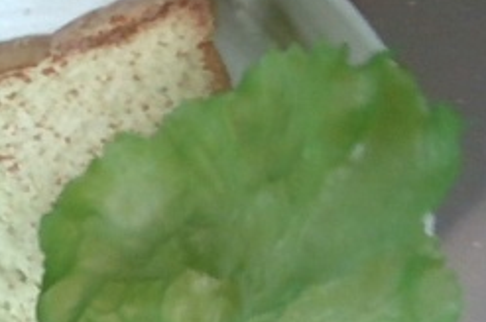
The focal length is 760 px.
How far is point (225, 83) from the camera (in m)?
0.189
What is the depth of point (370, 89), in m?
0.152
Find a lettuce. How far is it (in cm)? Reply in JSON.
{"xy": [243, 246], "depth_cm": 14.7}
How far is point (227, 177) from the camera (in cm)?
14.9
